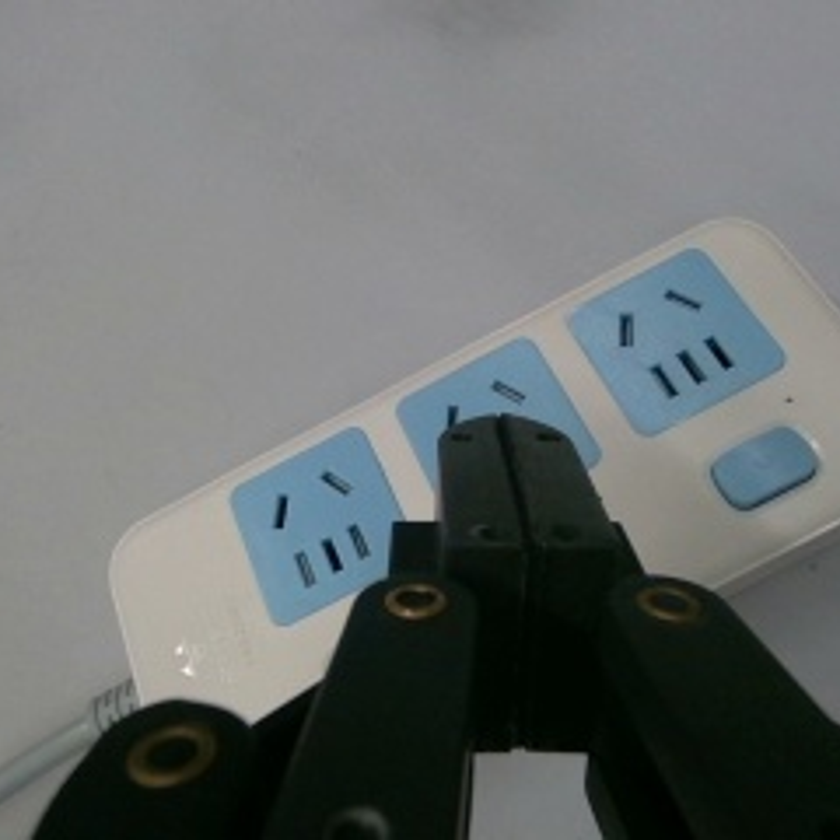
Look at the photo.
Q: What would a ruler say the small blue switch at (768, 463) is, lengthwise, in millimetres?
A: I'd guess 18 millimetres.
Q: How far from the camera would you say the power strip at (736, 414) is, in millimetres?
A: It's 150 millimetres away.
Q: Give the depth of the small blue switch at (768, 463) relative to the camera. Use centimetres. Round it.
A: 14 centimetres.
